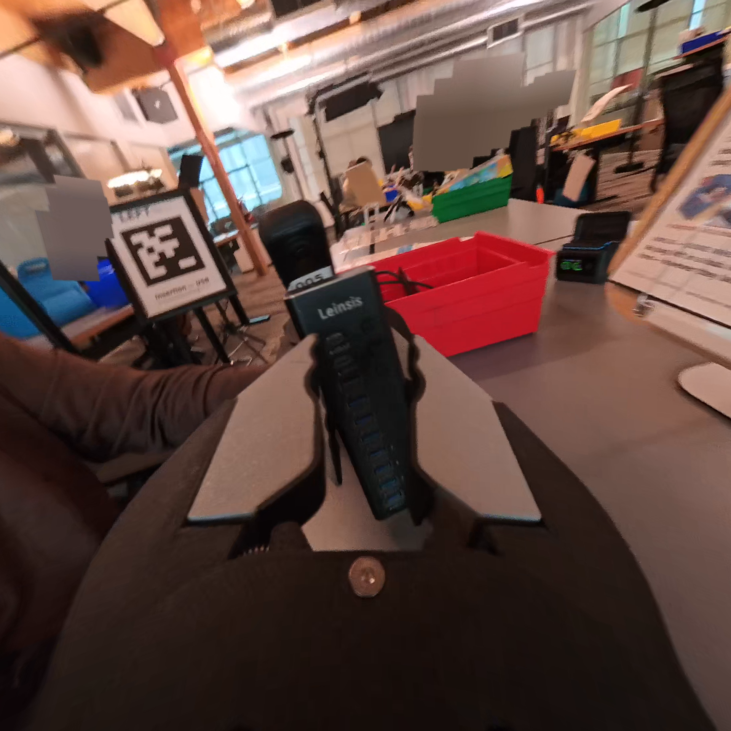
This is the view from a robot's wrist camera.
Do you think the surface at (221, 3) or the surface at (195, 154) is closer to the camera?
the surface at (195, 154)
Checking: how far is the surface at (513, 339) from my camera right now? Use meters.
0.40 metres
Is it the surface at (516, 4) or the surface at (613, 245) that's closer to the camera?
the surface at (613, 245)
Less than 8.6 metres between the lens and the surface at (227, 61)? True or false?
true
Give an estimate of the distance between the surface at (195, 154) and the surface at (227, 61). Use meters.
2.78 metres
